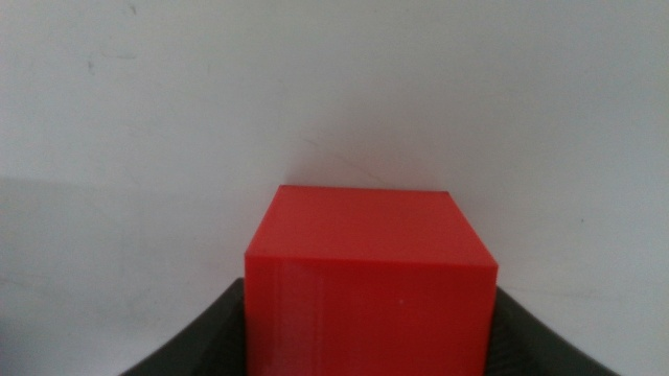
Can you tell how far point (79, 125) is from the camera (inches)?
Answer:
~5.4 in
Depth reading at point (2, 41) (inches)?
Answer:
~5.1 in
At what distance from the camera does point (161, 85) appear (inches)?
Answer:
~5.2 in
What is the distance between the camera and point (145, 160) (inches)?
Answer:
~5.5 in
